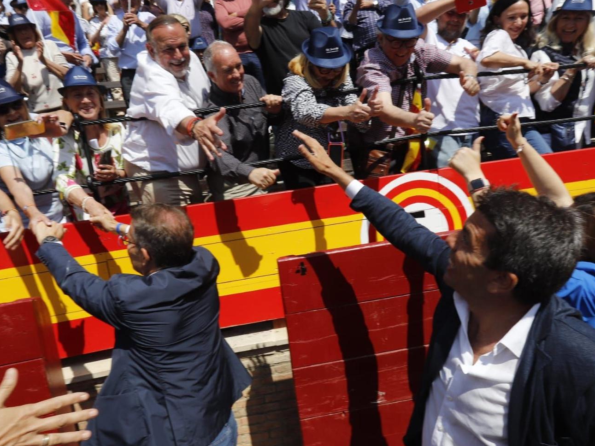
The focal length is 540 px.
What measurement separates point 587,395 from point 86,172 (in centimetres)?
341

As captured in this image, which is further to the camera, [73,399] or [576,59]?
[576,59]

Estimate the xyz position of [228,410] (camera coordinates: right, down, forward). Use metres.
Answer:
(-0.38, 1.02, 2.94)

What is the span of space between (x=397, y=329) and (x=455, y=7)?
2826mm

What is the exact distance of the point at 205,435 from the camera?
2.75 metres

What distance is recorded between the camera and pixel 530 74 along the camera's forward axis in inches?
174

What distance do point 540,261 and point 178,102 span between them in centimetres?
251

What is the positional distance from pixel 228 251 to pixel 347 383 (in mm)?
1262

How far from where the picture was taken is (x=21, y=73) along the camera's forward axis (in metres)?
5.56

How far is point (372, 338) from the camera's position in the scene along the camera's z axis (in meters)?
3.49

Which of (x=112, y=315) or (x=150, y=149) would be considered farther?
(x=150, y=149)

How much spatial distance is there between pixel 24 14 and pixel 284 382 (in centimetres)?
810

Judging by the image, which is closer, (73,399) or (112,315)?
(73,399)

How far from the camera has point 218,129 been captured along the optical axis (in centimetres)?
315

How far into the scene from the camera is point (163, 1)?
7.55 m

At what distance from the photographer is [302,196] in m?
4.01

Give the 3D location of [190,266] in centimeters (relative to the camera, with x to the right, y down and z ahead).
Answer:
(-54, 22, 270)

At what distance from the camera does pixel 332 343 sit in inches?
136

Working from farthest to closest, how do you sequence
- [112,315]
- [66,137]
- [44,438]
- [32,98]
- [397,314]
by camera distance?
[32,98] > [66,137] > [397,314] > [112,315] > [44,438]

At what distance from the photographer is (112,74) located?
29.0 ft

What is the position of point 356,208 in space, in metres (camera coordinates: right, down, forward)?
(0.27, -0.07, 2.55)

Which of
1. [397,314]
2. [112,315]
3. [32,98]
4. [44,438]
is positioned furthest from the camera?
[32,98]

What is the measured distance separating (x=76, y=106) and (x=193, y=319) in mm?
2319
